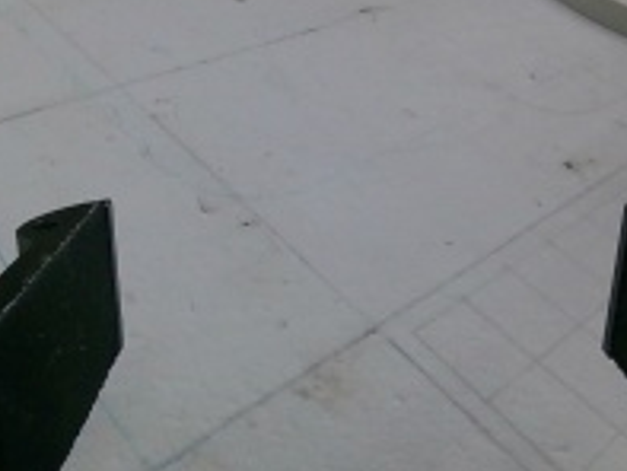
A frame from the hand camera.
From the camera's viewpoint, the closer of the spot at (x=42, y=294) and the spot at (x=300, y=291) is the spot at (x=42, y=294).
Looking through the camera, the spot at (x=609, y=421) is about 16.4 cm away.
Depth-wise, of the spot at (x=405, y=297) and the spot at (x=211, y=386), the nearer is the spot at (x=211, y=386).
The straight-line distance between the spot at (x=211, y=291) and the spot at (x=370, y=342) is 4.2 cm.
